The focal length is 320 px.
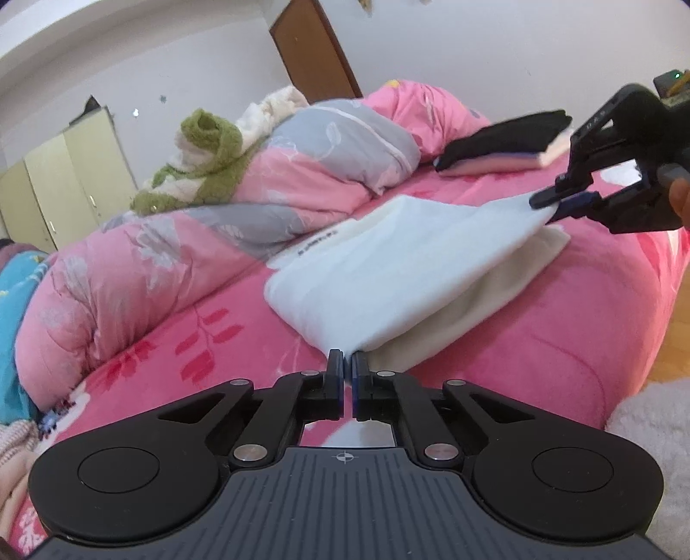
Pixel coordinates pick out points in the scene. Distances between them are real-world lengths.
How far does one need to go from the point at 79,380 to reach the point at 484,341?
2.073ft

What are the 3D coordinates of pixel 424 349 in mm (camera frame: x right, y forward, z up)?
(46, 183, -39)

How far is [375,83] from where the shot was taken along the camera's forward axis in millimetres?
1864

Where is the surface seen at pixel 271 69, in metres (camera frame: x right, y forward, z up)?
(-0.686, 2.458, 1.979)

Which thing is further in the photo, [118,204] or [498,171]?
[118,204]

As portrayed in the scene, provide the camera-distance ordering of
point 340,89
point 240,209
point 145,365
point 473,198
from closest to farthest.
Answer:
point 145,365
point 473,198
point 240,209
point 340,89

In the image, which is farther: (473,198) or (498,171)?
(498,171)

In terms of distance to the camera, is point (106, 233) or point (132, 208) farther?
point (132, 208)

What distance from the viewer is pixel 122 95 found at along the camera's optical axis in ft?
5.97

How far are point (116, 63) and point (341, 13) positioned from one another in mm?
1876

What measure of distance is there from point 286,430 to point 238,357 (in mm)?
280

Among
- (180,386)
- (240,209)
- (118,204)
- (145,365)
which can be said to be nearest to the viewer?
(180,386)

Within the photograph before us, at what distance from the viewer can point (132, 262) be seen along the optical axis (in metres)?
0.48

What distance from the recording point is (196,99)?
2.19 m

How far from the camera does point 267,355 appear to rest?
307 millimetres

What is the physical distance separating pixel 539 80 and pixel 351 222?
1255mm

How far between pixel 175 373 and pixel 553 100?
1650mm

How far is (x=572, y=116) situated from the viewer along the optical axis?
103.4 cm

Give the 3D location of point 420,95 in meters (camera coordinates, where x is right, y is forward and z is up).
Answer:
(0.204, 0.766, 0.518)

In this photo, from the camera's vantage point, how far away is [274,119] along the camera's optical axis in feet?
2.19

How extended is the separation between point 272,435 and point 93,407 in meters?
0.48

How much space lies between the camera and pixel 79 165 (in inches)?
59.15

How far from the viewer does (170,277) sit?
0.51 meters
